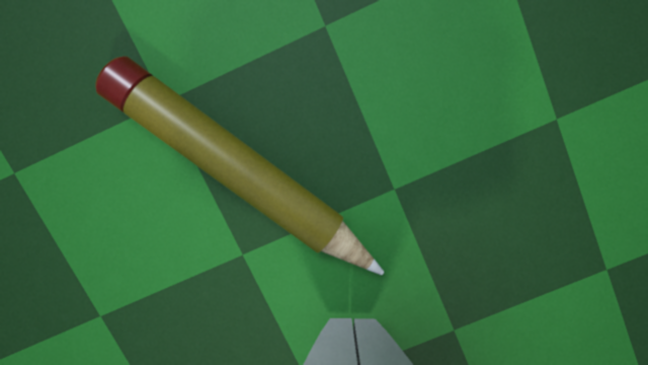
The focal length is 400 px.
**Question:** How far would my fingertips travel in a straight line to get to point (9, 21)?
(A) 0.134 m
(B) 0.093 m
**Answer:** A

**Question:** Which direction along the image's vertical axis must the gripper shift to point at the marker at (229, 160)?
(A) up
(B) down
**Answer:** A

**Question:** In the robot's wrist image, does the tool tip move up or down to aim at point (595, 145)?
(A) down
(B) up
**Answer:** B

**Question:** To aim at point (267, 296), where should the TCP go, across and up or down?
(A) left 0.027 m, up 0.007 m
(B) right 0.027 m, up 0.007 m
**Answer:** A

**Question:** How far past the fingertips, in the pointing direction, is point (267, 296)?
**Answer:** 0.009 m

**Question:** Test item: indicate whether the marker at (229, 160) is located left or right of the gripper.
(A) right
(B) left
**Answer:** B

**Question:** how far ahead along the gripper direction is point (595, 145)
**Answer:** 0.011 m

